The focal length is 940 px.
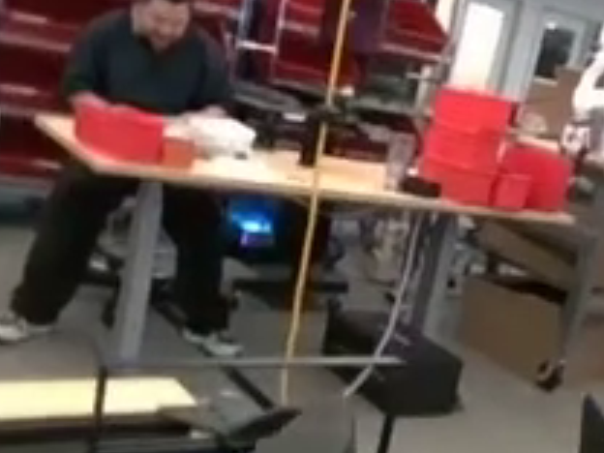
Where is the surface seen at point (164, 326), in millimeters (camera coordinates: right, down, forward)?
(-468, 349, 3284)

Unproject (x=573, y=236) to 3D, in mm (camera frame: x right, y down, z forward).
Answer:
(990, 38, 3355)

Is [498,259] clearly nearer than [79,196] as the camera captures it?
No

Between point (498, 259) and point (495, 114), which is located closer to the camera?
point (495, 114)

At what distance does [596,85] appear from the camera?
3350 mm

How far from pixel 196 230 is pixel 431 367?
2.869ft

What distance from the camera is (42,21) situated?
4.006 metres

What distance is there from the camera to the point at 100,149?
2.494m

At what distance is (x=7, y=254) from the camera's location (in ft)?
12.573

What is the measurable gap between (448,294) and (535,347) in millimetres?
398

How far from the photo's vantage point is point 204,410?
0.847 m

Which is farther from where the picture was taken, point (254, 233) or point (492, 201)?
point (254, 233)

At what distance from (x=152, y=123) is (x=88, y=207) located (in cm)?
46.7

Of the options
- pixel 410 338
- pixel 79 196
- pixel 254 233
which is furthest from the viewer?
pixel 254 233

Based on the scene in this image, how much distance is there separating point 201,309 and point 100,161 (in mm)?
896

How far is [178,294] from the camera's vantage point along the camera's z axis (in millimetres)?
3163

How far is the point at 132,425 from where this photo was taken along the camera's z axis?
0.797 m

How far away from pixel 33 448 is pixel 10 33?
3.495 metres

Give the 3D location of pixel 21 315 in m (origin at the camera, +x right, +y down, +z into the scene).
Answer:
(-0.890, 0.288, 3.080)

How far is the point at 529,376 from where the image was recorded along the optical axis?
3541 millimetres

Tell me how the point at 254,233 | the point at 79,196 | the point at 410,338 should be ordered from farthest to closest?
1. the point at 254,233
2. the point at 410,338
3. the point at 79,196

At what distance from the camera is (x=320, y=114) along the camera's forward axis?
118.76 inches

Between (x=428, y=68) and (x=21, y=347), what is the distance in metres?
2.674
